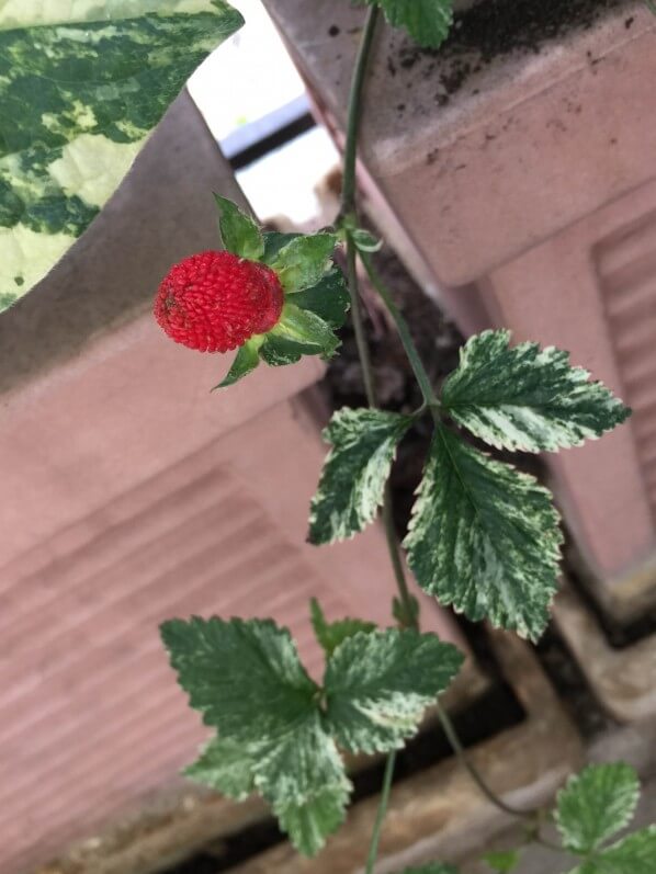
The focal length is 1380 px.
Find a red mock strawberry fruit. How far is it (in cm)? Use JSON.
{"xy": [217, 301], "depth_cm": 16.9}
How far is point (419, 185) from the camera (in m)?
0.205
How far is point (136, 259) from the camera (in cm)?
21.4
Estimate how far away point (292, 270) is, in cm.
18.3
